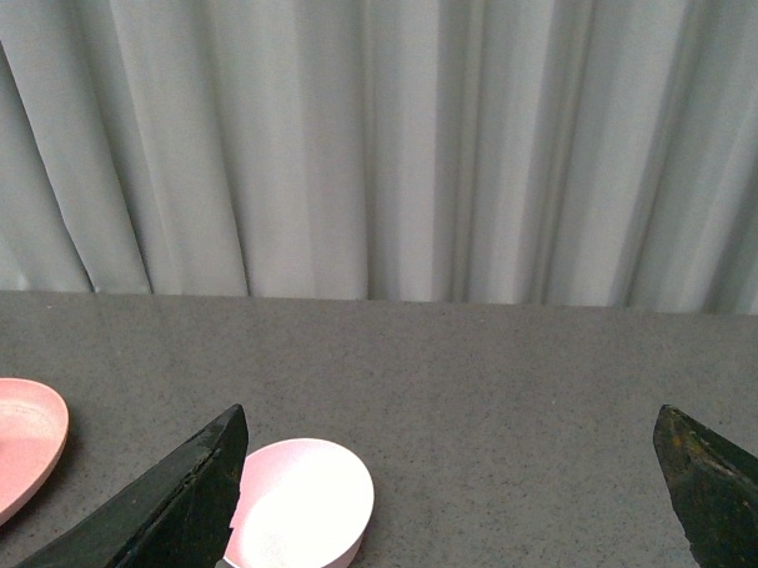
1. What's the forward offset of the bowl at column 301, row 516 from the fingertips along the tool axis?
About 19 centimetres, forward only.
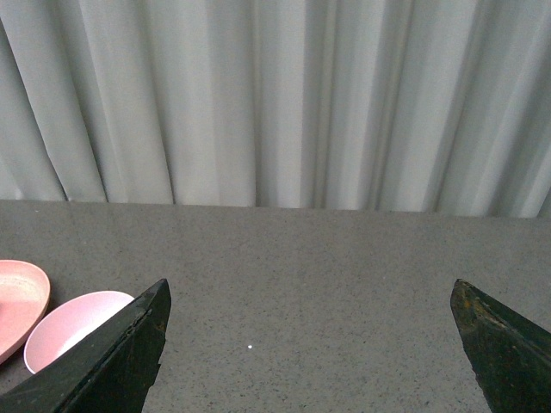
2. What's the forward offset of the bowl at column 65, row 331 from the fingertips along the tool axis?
About 20 centimetres, forward only.
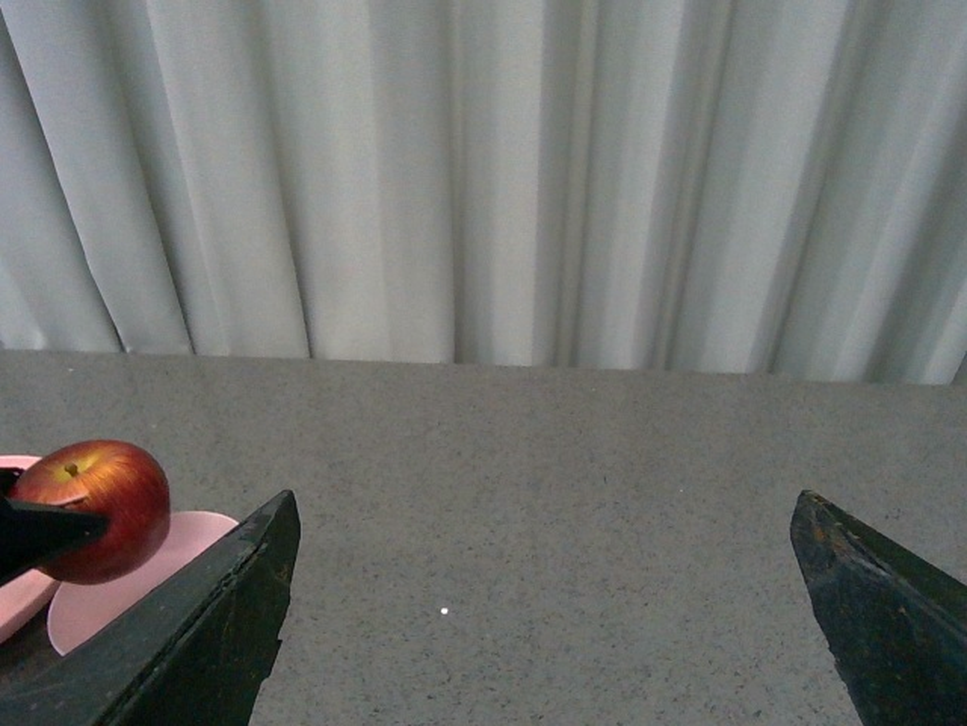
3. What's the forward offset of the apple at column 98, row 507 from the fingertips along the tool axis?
About 14 centimetres, forward only.
